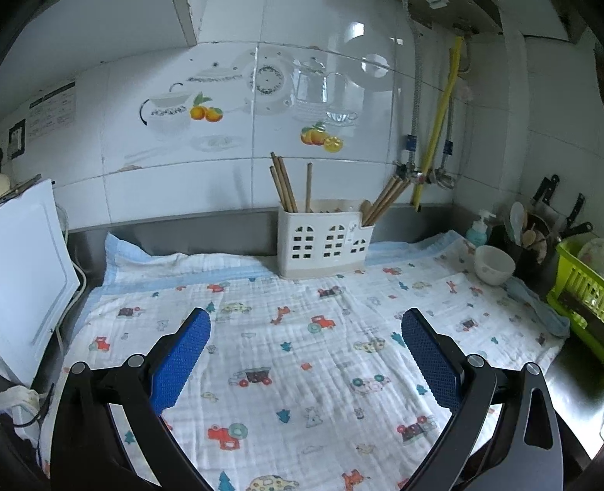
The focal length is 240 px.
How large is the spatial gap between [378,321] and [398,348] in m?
0.064

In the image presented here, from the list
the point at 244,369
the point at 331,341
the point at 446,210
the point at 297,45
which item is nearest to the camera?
the point at 244,369

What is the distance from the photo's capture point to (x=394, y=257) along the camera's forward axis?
1.887 feet

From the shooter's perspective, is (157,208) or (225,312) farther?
(157,208)

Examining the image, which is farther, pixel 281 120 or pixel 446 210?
pixel 446 210

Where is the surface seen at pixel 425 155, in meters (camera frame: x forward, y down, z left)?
(0.559, -0.245, -0.338)

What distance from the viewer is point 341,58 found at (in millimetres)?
396

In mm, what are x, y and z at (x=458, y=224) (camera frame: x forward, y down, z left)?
(666, -67, -516)

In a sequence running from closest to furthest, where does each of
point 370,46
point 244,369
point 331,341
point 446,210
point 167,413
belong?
1. point 167,413
2. point 244,369
3. point 331,341
4. point 370,46
5. point 446,210

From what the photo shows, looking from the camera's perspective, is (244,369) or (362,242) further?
(362,242)

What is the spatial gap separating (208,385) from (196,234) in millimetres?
309

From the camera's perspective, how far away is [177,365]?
7.4cm

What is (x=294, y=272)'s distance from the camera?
1.519 ft

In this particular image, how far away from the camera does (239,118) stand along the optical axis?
0.402 metres

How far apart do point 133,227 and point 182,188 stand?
0.449 ft

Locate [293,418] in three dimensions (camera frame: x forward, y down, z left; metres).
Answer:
(0.219, 0.197, 0.010)

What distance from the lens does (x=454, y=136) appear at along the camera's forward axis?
57.3 cm

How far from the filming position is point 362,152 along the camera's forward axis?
0.517 m

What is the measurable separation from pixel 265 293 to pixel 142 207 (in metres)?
0.313

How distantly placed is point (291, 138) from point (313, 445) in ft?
1.672

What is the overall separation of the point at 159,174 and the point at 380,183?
0.511m

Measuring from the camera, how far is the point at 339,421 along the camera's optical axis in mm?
215

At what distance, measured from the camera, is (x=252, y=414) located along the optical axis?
0.718 ft
